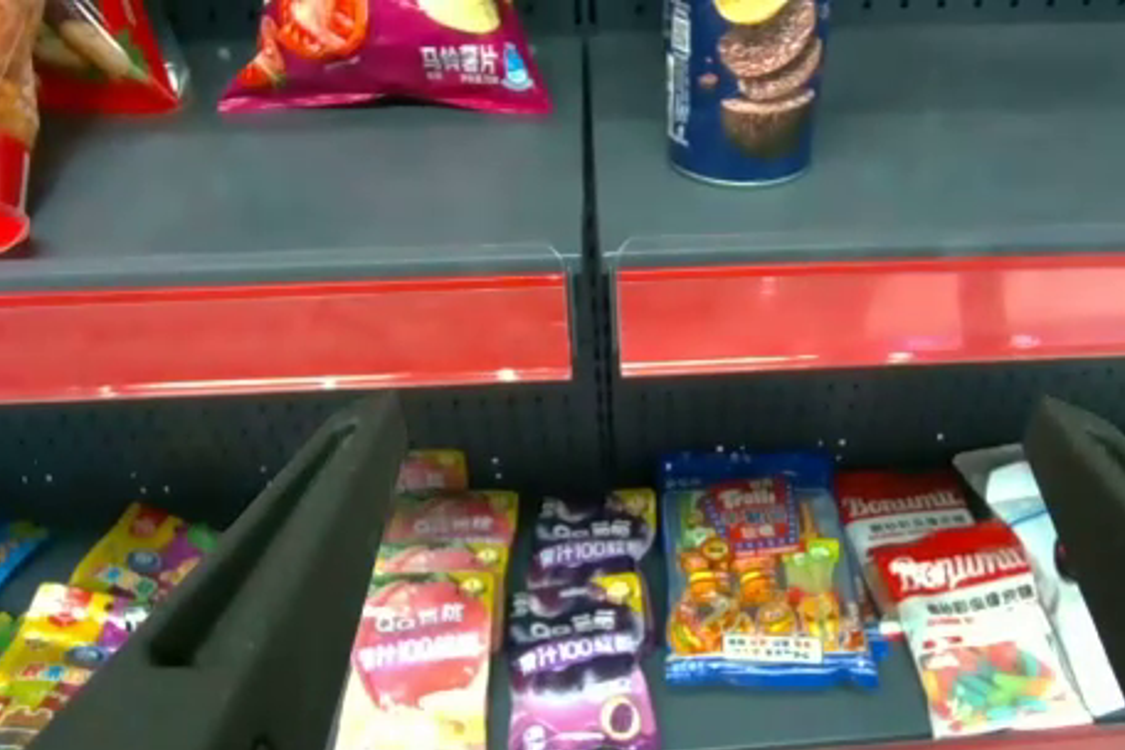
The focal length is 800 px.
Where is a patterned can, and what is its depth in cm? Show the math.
Pixel: (746, 45)
Edges: (669, 92), (817, 92)
Size in pixels = 817 - 669 = 148 px
True size: about 6.3 cm
Depth = focal length * true size / size in pixels = 800 * 6.3 / 148 = 34.1 cm
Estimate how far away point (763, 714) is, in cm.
60.9
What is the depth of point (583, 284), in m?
0.307
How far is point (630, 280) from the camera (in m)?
0.298
